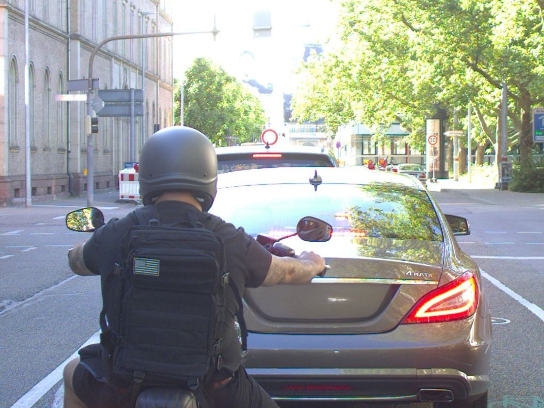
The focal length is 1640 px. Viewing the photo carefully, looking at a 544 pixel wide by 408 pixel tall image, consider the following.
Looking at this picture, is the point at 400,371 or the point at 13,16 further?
the point at 13,16

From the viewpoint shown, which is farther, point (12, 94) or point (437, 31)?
point (437, 31)

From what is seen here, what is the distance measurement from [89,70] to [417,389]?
53.9 metres

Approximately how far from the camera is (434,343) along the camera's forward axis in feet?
26.1

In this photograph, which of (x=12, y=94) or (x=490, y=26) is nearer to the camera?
(x=12, y=94)

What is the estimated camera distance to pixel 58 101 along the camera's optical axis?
182ft

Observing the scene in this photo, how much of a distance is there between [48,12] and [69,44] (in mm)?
3756

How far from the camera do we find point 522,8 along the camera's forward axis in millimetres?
57046

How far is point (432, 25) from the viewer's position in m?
71.7

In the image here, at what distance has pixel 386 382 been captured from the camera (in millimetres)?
7817

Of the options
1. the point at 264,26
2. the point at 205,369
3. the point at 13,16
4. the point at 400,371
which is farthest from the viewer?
the point at 264,26

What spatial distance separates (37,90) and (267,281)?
47117 mm

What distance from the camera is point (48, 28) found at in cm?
5363

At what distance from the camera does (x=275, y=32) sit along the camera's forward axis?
51.9 metres

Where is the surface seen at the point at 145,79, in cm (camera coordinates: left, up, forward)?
(598, 588, 7775)

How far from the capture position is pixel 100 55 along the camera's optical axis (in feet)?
207

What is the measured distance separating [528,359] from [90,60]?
49.9m

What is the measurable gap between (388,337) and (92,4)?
177 feet

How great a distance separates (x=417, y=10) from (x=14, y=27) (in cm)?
3032

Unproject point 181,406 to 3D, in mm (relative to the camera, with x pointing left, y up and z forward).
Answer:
(269, -600, 4900)

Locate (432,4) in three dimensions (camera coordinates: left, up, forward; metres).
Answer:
(-6.93, 8.57, 70.54)

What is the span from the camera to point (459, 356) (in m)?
7.92

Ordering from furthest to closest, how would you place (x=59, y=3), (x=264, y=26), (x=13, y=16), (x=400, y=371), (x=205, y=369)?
1. (x=59, y=3)
2. (x=264, y=26)
3. (x=13, y=16)
4. (x=400, y=371)
5. (x=205, y=369)
